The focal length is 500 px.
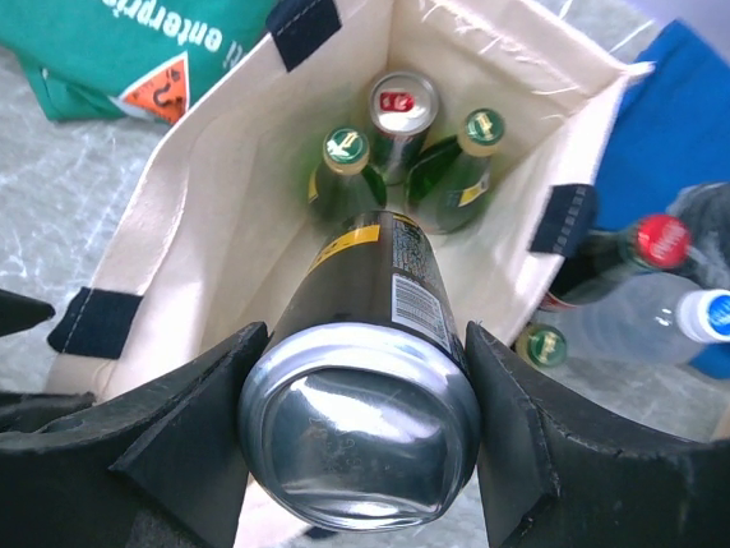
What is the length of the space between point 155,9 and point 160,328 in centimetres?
32.9

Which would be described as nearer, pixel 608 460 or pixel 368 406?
pixel 608 460

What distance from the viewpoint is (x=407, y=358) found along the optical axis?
10.5 centimetres

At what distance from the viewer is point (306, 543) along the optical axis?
45.3 cm

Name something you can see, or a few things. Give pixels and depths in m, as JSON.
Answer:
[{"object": "bag", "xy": [207, 212], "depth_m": 0.271}, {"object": "yellow label", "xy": [351, 242], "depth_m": 0.172}]

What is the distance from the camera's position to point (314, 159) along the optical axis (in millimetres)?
429

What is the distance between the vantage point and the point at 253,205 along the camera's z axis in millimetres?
381

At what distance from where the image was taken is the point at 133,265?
253mm

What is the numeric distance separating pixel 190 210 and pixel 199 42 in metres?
0.271

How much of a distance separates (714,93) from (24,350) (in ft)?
2.307

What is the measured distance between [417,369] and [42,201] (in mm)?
501

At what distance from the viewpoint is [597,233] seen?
29.8 centimetres

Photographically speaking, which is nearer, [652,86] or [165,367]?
[165,367]

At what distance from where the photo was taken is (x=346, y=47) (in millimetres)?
291

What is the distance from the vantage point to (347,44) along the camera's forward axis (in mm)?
287

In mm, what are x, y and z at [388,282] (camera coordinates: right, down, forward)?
(6, 2, 134)

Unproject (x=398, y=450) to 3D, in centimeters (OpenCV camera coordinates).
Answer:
(0.7, 3.6, 10.4)

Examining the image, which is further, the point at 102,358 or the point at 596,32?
the point at 596,32
